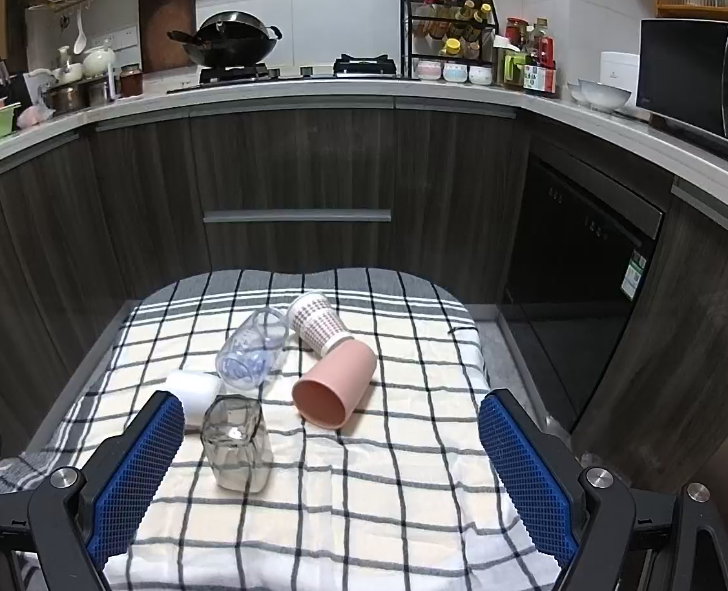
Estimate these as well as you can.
Prompt: Say the depth of the white cup at 196,391. In centimeters, please.
Response: 41.8

Prompt: How far is the dotted paper cup at 319,323 away from the wok at 232,36 (centimeters)?
Response: 104.0

Prompt: Which of the pink cup at 333,381 and the dishwasher at 577,255 is at the front, depth-wise?
Response: pink cup

Prompt: which is nearer, the wok at 232,36 or the dotted paper cup at 319,323
Response: dotted paper cup

Prompt: So how far away from us is the checked cloth at 390,488 in this picture (centimeters)?
Response: 39.1

Prompt: Report the point-to-point distance between pixel 368,0 and the white cup at 196,391. In centimeters, please.
Response: 155.1

Prompt: Which one is farther, camera-wise: the spice rack at 448,30 or pixel 572,89?
Response: spice rack at 448,30

